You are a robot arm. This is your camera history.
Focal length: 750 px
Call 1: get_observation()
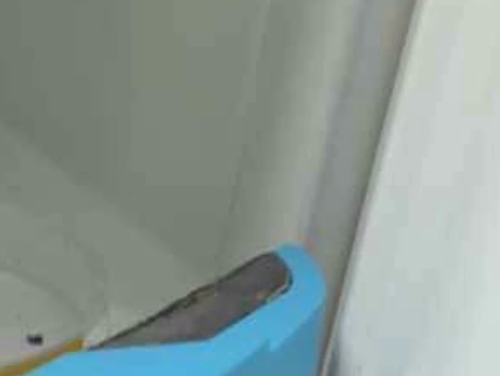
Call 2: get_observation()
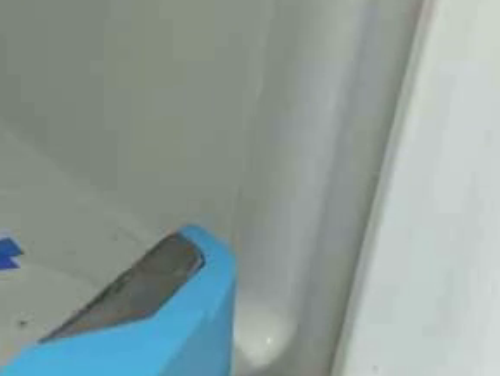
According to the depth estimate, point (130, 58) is 26.6 cm from the camera.
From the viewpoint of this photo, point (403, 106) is 16.9 cm away.
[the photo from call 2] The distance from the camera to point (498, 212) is 13.8 cm.
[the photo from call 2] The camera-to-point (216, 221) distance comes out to 23.2 cm.
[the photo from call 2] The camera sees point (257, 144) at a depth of 21.5 cm.
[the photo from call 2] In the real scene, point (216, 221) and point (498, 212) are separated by 10.9 cm, point to point.
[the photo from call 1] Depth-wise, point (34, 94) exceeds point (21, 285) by 11.2 cm.
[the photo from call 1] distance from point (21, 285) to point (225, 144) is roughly 7.5 cm
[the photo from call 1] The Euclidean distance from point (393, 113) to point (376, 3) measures 3.6 cm.
